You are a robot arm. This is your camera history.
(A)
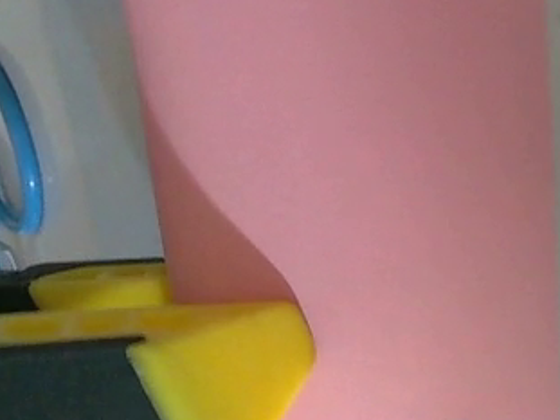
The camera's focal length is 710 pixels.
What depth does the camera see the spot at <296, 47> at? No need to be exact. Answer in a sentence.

The camera is separated from the spot at <296, 47> by 151mm.

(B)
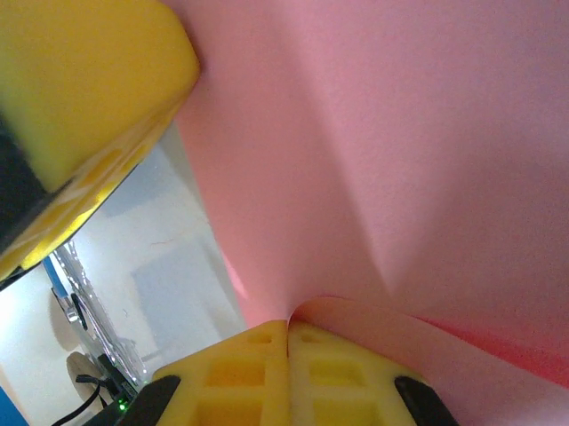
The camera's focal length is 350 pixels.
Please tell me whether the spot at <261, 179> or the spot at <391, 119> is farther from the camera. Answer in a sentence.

Depth comparison of the spot at <261, 179> and the spot at <391, 119>: the farther is the spot at <261, 179>.

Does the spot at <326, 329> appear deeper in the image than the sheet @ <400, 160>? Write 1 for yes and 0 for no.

1

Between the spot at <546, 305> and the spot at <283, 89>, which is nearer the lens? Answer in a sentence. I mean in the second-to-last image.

Between the spot at <283, 89> and the spot at <546, 305>, the one closer to the camera is the spot at <546, 305>.

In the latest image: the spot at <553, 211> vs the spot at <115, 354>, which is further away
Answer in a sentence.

Of the spot at <553, 211> and the spot at <115, 354>, the one farther from the camera is the spot at <115, 354>.

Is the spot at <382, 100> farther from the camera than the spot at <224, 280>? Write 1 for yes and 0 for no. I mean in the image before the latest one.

0

